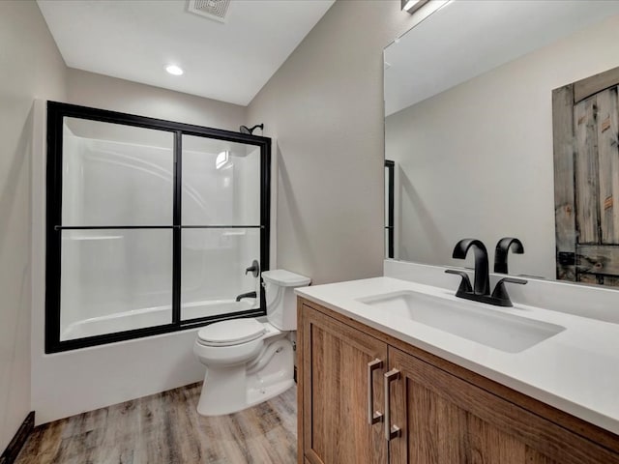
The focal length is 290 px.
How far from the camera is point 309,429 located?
1.08 m

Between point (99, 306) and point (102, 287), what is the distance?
164mm

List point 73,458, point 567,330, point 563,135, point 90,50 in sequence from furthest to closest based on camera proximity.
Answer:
1. point 90,50
2. point 73,458
3. point 563,135
4. point 567,330

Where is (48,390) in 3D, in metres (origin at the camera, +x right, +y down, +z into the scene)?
(-1.53, 0.93, 1.69)

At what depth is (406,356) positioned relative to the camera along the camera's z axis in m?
0.70

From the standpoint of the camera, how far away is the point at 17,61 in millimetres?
1518

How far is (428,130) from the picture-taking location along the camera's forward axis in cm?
128

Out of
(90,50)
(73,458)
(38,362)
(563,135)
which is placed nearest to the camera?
(563,135)

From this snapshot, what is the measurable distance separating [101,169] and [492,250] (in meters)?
2.84

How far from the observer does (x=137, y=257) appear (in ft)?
8.43

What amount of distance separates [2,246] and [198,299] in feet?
4.95

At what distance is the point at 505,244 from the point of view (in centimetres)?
98

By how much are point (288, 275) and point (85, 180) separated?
69.6 inches

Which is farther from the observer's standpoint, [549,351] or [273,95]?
[273,95]

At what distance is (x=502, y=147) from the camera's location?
1010mm

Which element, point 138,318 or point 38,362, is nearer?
point 38,362

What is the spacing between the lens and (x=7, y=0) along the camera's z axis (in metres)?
1.38

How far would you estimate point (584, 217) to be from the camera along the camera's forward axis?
0.83 m

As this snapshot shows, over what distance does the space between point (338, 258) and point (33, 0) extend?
2.36m

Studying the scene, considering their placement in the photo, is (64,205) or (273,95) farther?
(273,95)

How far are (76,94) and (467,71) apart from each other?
3106mm

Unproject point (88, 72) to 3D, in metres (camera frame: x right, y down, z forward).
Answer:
(-1.99, -1.44, 2.60)

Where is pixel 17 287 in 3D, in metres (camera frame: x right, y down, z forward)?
(-1.53, 0.29, 1.52)
